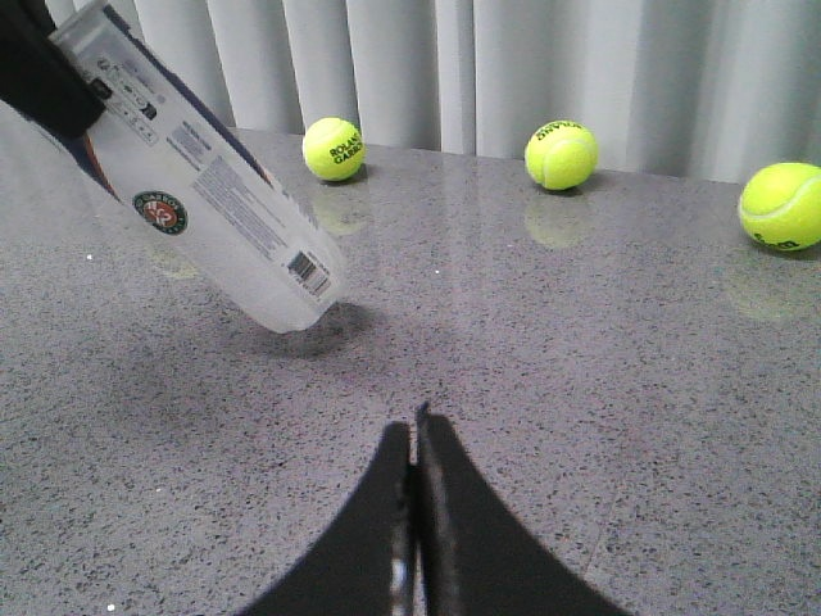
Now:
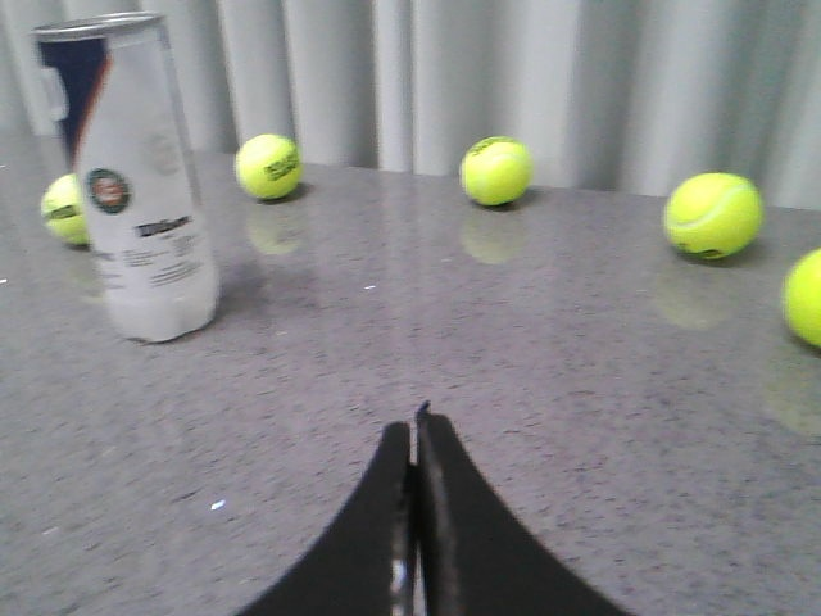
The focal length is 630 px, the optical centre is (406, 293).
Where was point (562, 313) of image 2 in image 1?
[632, 304]
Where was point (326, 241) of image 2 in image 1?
[393, 224]
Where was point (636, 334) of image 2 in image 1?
[709, 327]
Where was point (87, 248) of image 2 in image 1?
hidden
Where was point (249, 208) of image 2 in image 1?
[315, 189]
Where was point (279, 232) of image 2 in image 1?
[345, 214]
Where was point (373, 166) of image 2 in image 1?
[436, 147]
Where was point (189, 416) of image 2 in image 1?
[273, 392]
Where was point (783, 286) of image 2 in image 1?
out of view
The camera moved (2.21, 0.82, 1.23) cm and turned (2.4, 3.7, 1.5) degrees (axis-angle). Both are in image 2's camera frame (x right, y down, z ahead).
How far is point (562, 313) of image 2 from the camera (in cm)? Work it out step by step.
Same point in image 1: (632, 304)
Lens distortion: small
Corrected for the turn = (632, 304) rotated by (-2.4, -3.7, -1.5) degrees = (588, 325)
Parallax in x = 588 − 562 = 26 px
Pixels from centre = 588 − 406 = 182 px
Depth = (focal length × move right − pixels from centre × move ahead) ÷ parallax = (630 × 2.21 − 182 × 1.23) ÷ 26 = (1392.3 − 223.86) ÷ 26 = 1168.44 ÷ 26 = 44.9 cm
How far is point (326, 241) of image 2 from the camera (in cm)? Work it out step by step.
Same point in image 1: (393, 224)
Lens distortion: small
Corrected for the turn = (393, 224) rotated by (-2.4, -3.7, -1.5) degrees = (351, 251)
Parallax in x = 351 − 326 = 25 px
Pixels from centre = 351 − 406 = -55 px
Depth = (focal length × move right − pixels from centre × move ahead) ÷ parallax = (630 × 2.21 − (-55) × 1.23) ÷ 25 = (1392.3 − (-67.65)) ÷ 25 = 1459.95 ÷ 25 = 58.4 cm
